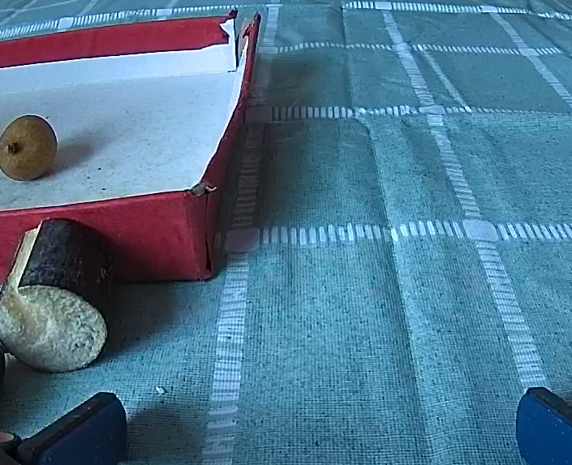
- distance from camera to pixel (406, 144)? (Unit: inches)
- 10.7 inches
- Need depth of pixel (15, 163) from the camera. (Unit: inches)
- 9.9 inches
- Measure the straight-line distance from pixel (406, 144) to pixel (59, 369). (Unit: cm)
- 18.0 centimetres
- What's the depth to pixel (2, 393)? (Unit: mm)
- 164 millimetres
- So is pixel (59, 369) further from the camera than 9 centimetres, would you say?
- yes
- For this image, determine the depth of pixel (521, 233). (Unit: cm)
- 21.7 centimetres
